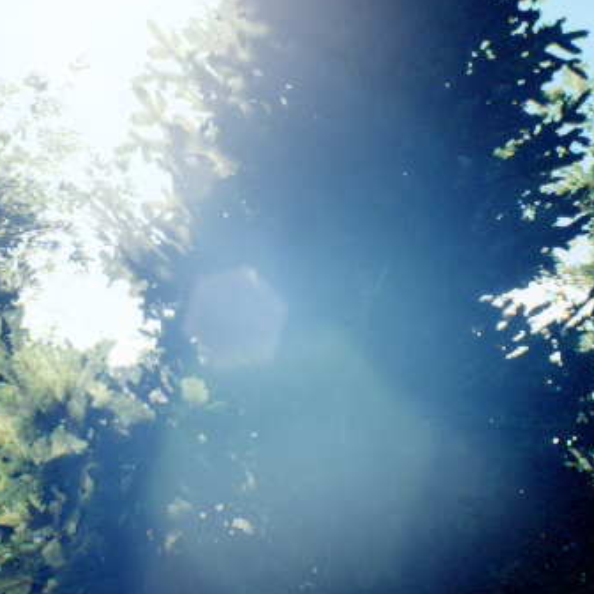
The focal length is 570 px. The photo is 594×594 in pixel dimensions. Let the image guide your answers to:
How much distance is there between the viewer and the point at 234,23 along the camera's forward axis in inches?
206

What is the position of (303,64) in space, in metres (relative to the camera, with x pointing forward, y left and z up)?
(5.57, -0.05, 2.35)

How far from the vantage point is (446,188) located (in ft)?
14.2

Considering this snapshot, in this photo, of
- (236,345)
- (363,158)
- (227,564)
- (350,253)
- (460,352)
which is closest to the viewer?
(227,564)

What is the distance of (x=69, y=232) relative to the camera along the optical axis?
3283cm

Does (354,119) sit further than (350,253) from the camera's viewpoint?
No

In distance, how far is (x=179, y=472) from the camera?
3.88m

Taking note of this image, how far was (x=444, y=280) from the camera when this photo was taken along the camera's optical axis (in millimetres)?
5161

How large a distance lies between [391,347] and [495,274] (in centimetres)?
122

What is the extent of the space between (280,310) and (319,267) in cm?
133

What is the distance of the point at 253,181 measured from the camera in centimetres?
518

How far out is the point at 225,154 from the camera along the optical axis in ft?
16.1

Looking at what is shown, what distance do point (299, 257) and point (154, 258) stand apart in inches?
54.6

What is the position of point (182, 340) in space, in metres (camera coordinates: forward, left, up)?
(5.26, 1.08, -0.39)

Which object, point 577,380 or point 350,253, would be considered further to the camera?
point 350,253

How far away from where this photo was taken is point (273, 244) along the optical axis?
15.8 ft

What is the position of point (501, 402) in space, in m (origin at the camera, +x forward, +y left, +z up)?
(3.52, -1.11, -0.57)

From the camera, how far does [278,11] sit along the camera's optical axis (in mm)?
6313

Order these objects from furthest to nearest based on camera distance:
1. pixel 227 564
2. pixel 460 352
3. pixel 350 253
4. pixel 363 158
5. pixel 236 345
1. pixel 236 345
2. pixel 350 253
3. pixel 363 158
4. pixel 460 352
5. pixel 227 564

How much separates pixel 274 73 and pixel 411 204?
4.98 ft

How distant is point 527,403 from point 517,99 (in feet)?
14.3

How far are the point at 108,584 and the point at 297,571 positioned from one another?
2144mm

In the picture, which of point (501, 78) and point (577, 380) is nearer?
point (577, 380)
